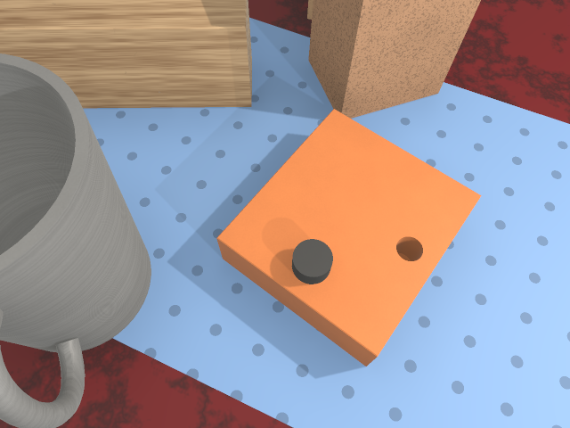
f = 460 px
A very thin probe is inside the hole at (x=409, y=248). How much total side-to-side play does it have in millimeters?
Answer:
14
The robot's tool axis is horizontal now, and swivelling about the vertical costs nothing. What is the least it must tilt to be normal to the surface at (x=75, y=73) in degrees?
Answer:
0
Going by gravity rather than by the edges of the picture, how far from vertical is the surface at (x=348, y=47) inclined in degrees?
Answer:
0
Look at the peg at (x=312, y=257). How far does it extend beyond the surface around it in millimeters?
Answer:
11
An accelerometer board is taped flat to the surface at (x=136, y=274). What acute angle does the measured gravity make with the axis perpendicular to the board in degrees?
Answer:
86
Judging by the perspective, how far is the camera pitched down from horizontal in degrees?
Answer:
63
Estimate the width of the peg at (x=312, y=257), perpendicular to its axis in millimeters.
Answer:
20
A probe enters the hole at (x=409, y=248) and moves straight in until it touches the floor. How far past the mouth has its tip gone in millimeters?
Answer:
24
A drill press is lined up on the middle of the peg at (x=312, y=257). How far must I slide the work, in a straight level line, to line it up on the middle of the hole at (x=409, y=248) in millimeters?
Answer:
53
